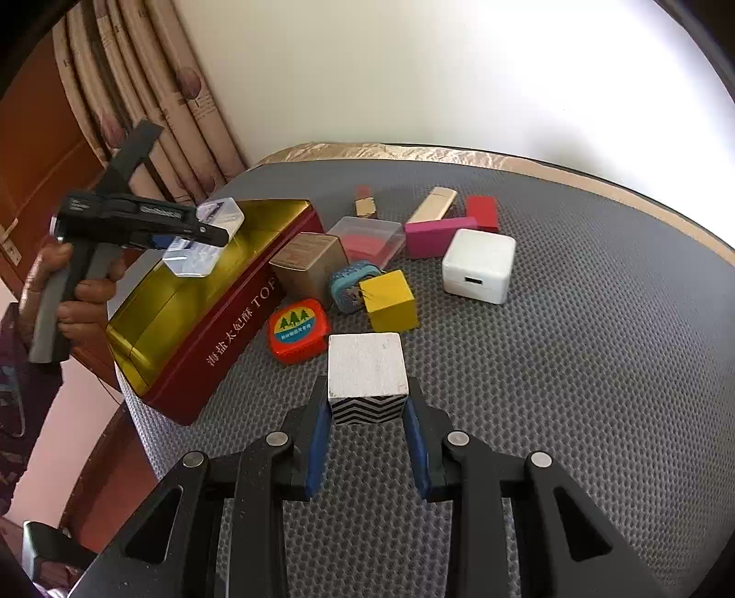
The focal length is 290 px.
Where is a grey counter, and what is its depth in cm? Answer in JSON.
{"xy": [574, 368], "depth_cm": 14.9}
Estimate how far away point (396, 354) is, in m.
0.108
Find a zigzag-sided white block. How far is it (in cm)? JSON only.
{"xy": [368, 377], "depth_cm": 10.1}
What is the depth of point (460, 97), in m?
0.344
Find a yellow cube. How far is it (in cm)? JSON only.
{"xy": [389, 301], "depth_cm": 18.4}
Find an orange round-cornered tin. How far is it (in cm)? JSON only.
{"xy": [299, 330], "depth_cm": 20.8}
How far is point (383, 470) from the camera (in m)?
0.146
